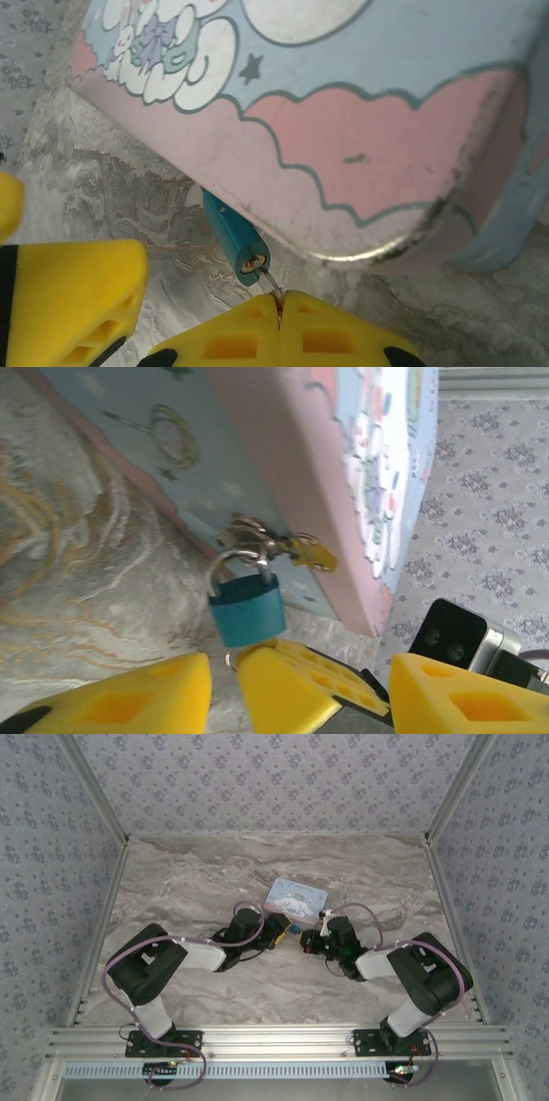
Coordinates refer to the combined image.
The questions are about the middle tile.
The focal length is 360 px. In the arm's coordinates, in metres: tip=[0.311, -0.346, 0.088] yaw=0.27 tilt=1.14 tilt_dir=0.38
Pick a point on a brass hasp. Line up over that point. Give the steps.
Brass hasp: pixel (271, 543)
Where the gripper would land: (114, 612)
Gap right in the picture ≈ 0.019 m
Gap up in the picture ≈ 0.027 m
Picture right, in the arm's axes = (cos(yaw), sin(yaw)) = (cos(0.27), sin(0.27)) = (0.964, 0.267)
Picture up, in the arm's axes = (-sin(yaw), cos(yaw)) = (-0.267, 0.964)
Move = gap right · picture right + gap up · picture up = 0.019 · (0.964, 0.267) + 0.027 · (-0.267, 0.964) = (0.011, 0.031) m
New position = tip + move = (0.311, -0.346) + (0.011, 0.031) = (0.322, -0.315) m
Distance to move = √(0.011² + 0.031²) = 0.033 m
Lined up already (within 0.02 m)? 0.033 ≥ 0.02, so no
